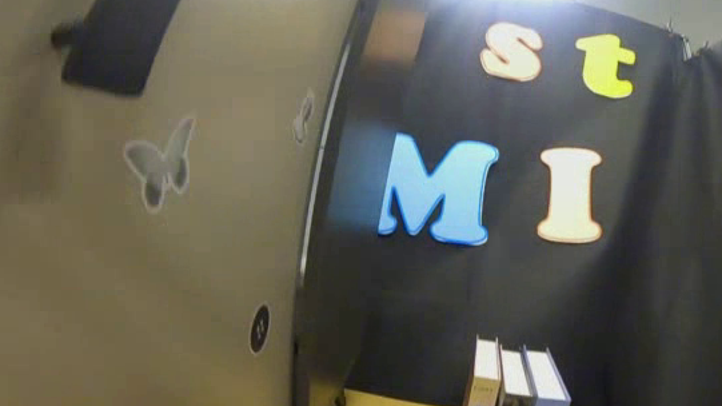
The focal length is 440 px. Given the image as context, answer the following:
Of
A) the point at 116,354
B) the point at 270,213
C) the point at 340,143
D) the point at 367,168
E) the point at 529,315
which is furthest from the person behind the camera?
the point at 529,315

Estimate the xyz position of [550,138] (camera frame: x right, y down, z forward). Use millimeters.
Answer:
(453, -194, 967)

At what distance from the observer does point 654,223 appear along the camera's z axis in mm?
836

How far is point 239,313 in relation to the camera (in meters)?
0.28

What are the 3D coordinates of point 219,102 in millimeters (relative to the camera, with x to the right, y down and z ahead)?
(-76, -61, 211)

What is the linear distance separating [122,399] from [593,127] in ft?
3.69

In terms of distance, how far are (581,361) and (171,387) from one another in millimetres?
906

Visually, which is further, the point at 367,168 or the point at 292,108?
the point at 367,168

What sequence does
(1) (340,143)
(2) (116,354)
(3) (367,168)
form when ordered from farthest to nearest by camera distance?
(3) (367,168) → (1) (340,143) → (2) (116,354)

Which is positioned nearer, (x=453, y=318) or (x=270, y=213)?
(x=270, y=213)

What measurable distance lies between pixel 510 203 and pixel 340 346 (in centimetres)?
57.0

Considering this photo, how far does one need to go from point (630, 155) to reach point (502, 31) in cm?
53.1

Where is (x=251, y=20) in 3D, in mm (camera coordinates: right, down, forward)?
(-67, -115, 215)

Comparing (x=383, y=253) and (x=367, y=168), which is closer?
(x=367, y=168)

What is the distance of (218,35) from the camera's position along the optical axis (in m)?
0.19

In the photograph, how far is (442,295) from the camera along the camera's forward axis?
0.88 m

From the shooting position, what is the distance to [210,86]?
0.20 metres

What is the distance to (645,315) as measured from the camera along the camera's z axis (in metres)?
0.75

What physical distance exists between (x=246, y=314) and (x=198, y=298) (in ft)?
0.24

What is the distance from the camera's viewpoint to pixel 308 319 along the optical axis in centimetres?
40.0

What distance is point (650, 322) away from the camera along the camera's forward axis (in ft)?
2.41

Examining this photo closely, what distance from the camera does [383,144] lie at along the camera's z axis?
0.59 metres

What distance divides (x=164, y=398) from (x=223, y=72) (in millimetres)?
188
